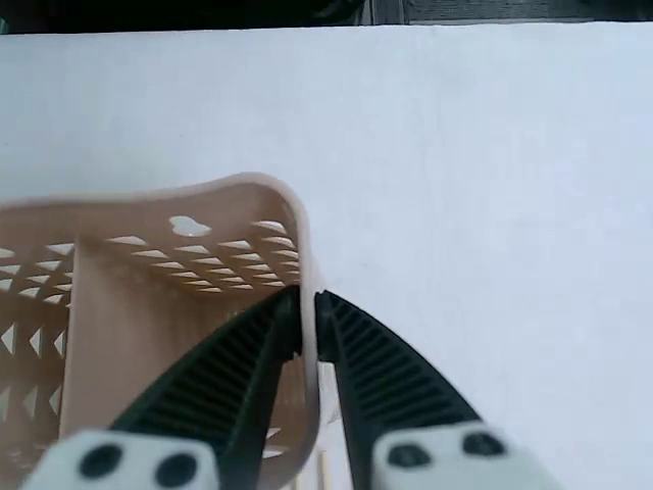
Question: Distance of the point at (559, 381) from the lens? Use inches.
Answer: Close to 11 inches.

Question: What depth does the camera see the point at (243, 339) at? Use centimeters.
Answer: The camera is 11 centimeters from the point at (243, 339).

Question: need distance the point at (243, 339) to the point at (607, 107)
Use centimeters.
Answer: They're about 32 centimeters apart.

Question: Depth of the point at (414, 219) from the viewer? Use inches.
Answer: 12 inches or so.

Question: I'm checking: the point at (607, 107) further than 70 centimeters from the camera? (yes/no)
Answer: no

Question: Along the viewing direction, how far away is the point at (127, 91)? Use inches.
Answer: Somewhere near 13 inches.

